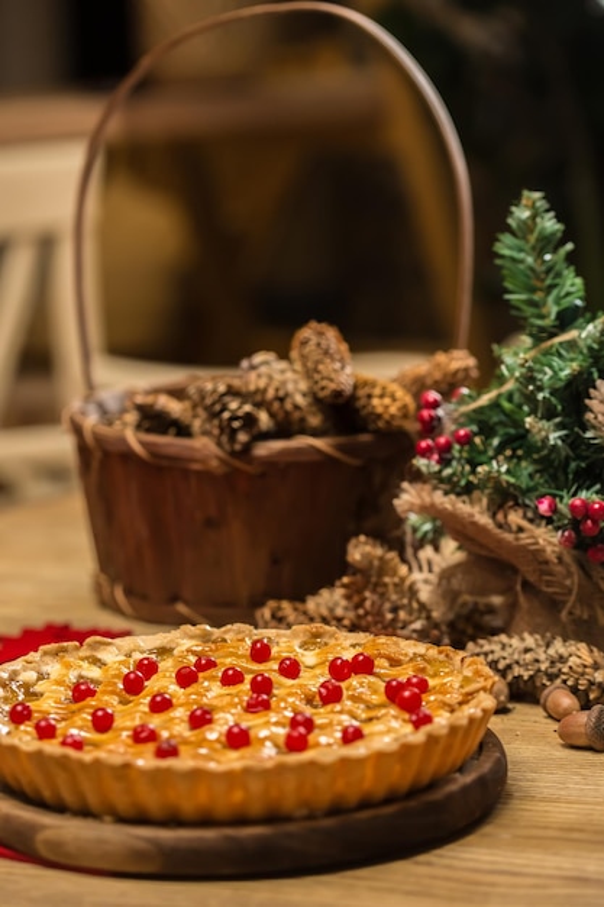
From the viewpoint of this photo, the red berry cluster on tree at pixel <436, 431> is 1.42 metres away.
The distance separating the red berry cluster on tree at pixel <436, 431> and the pine cone at pixel <362, 599> is roughly 0.11 metres.
The longest side of the red berry cluster on tree at pixel <436, 431> is approximately 0.04 metres.
A gripper closing on the pine cone at pixel <362, 599> needs an opening of about 0.06 metres.
Judging by eye, the woven basket rim is 1.46 metres from the camera.
The real-world distance between the woven basket rim at pixel <212, 452> and the pine cone in basket at pixel <283, 394> is approximately 0.06 metres.
